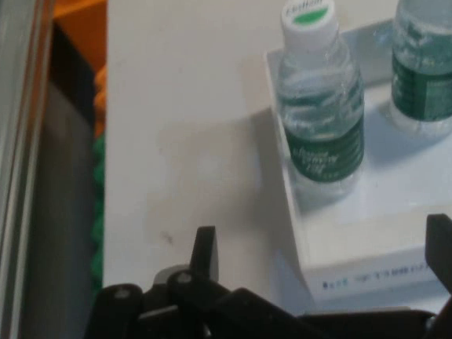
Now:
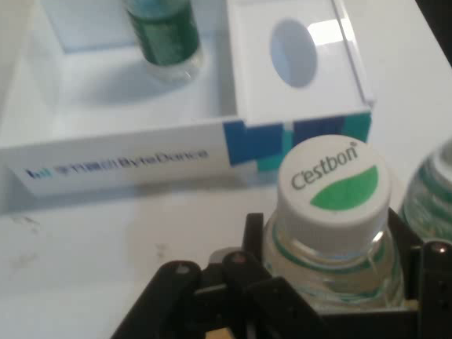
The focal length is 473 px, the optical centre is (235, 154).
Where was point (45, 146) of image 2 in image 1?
[359, 260]
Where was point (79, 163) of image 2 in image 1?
[387, 270]
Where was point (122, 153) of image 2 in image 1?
hidden
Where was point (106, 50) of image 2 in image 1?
hidden
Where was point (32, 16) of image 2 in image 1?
[268, 86]
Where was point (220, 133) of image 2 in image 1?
out of view
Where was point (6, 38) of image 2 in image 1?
[205, 102]
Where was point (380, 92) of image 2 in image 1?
out of view
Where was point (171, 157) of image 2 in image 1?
out of view
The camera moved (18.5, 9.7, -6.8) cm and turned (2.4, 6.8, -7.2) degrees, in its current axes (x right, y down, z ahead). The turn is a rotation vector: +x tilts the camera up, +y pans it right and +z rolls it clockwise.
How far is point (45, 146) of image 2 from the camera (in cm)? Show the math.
In image 1: (359, 260)
Lens distortion: small
With the camera's turn undone = (359, 260) rotated by (-2.4, -6.8, 7.2) degrees = (286, 290)
Shift in x = 286 − 45 = 241 px
Pixels from centre = 286 − 235 = 51 px
Depth = (focal length × move right − pixels from centre × move ahead) ÷ shift = (473 × 18.5 − 51 × (-6.8)) ÷ 241 = (8750.5 − (-346.8)) ÷ 241 = 9097.3 ÷ 241 = 37.7 cm
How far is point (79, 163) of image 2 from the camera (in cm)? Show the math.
In image 1: (387, 270)
Lens distortion: small
With the camera's turn undone = (387, 270) rotated by (-2.4, -6.8, 7.2) degrees = (312, 302)
Shift in x = 312 − 79 = 233 px
Pixels from centre = 312 − 235 = 77 px
Depth = (focal length × move right − pixels from centre × move ahead) ÷ shift = (473 × 18.5 − 77 × (-6.8)) ÷ 233 = (8750.5 − (-523.6)) ÷ 233 = 9274.1 ÷ 233 = 39.8 cm
